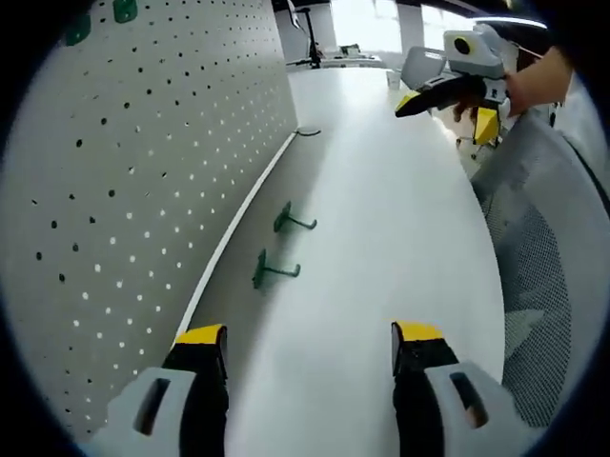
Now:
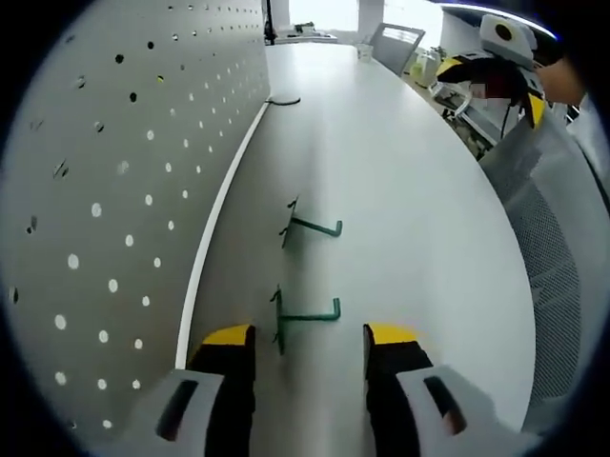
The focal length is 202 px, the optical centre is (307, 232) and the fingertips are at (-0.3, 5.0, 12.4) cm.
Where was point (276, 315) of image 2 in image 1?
[258, 266]
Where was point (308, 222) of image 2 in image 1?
[295, 219]
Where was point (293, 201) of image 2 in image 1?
[287, 203]
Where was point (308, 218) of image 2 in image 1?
[296, 217]
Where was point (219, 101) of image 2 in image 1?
[235, 132]
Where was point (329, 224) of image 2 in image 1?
[309, 221]
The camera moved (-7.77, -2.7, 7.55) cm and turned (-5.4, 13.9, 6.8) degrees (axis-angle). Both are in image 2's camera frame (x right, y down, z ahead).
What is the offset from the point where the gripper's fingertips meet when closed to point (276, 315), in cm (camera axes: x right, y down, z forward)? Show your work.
Same point in image 1: (258, 266)
Lens distortion: small
Corrected for the turn = (258, 266) rotated by (5.4, -13.9, -6.8) degrees = (207, 258)
Parallax in x = 207 - 276 = -69 px
Pixels from centre = 207 - 307 = -100 px
Depth = (focal length × move right - pixels from centre × move ahead) / parallax = (202 × (-7.77) - (-100) × 7.55) / (-69) = (-1569.54 - (-755)) / (-69) = -814.54 / (-69) = 11.8 cm
Right of the camera ≈ -2.0 cm
Down from the camera ≈ 5.2 cm
From the fingertips = (right, down, depth) - fingertips = (-2.0, 5.2, 11.8) - (-0.3, 5.0, 12.4) = (-1.7, 0.2, -0.6) cm
Between the fingers? yes
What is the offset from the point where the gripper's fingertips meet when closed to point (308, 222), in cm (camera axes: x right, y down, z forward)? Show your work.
Same point in image 1: (295, 219)
Lens distortion: small
Corrected for the turn = (295, 219) rotated by (5.4, -13.9, -6.8) degrees = (241, 203)
Parallax in x = 241 - 308 = -67 px
Pixels from centre = 241 - 307 = -66 px
Depth = (focal length × move right - pixels from centre × move ahead) / parallax = (202 × (-7.77) - (-66) × 7.55) / (-67) = (-1569.54 - (-498.3)) / (-67) = -1071.24 / (-67) = 16.0 cm
Right of the camera = (x - centre x) × depth / focal length = (308 - 307) × 16.0 / 202 = 0.1 cm
Down from the camera = (y - centre y) × depth / focal length = (222 - 232) × 16.0 / 202 = -0.8 cm
From the fingertips = (right, down, depth) - fingertips = (0.1, -0.8, 16.0) - (-0.3, 5.0, 12.4) = (0.4, -5.8, 3.6) cm
Between the fingers? no
